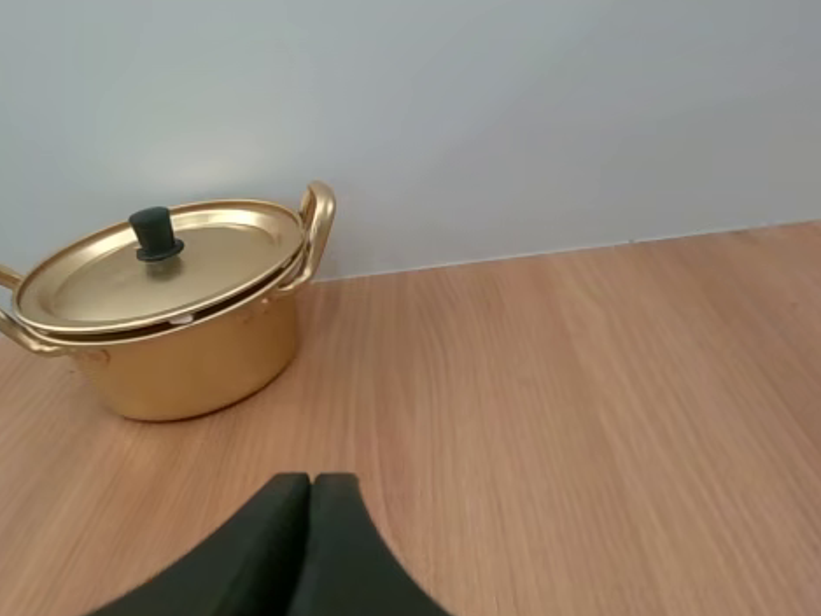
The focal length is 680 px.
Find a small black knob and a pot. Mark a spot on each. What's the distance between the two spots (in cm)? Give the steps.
Small black knob: at (153, 237), depth: about 38.6 cm
Pot: at (182, 370), depth: about 36.0 cm
Difference across the image: about 7.8 cm
Depth difference = 38.6 - 36.0 = 2.6 cm
Distance = sqrt(difference across the image^2 + depth difference^2) = sqrt(7.8^2 + 2.6^2) = 8.2 cm
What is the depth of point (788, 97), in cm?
42.6
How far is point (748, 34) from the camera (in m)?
0.408
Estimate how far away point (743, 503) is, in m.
0.273
